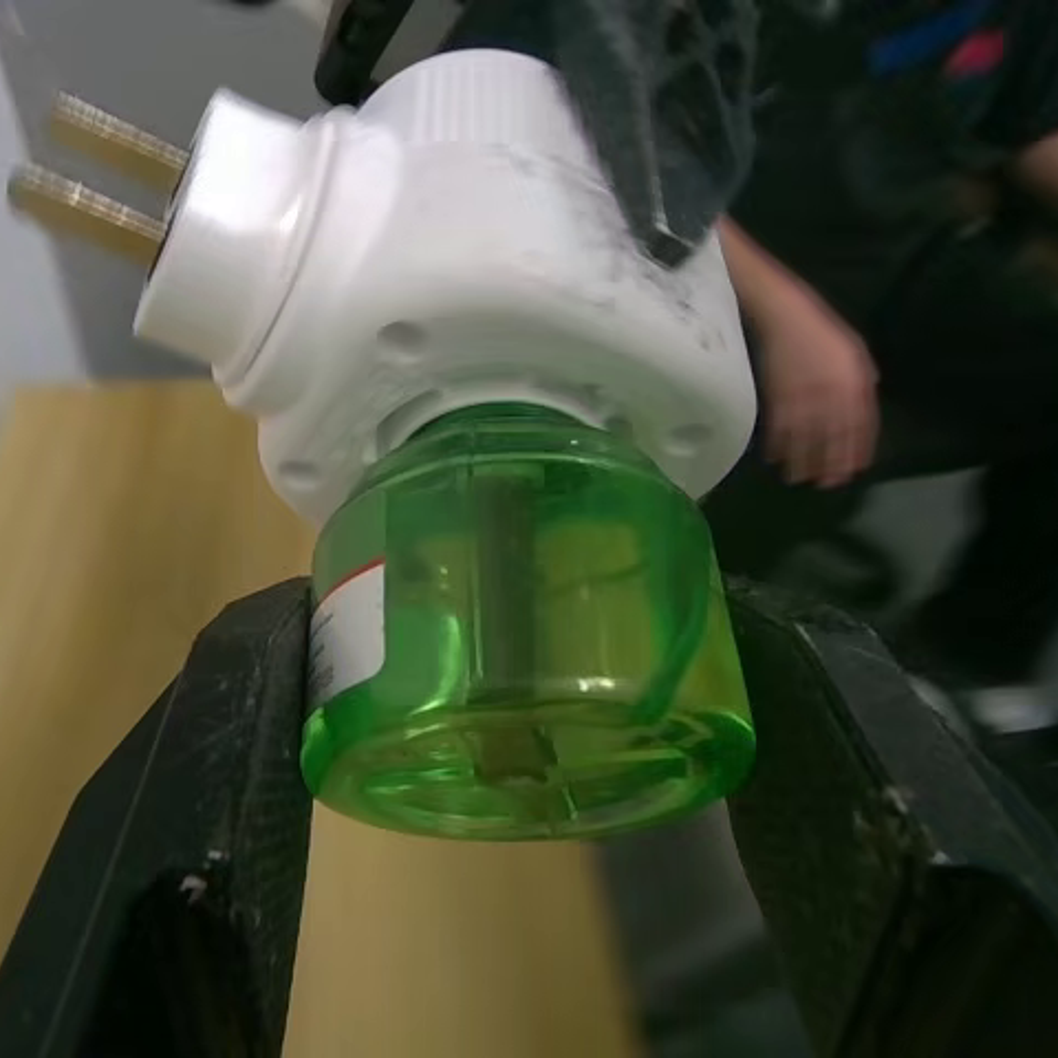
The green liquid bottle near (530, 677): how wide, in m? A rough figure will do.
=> 0.04m, roughly.
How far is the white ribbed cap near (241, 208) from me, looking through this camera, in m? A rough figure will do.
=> 0.08m, roughly.
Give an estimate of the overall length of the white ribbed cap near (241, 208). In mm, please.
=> 26mm or so.
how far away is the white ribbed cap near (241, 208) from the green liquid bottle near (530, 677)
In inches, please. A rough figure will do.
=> About 2in, straight-line.
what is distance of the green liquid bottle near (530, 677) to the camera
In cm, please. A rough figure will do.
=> That's 6cm.
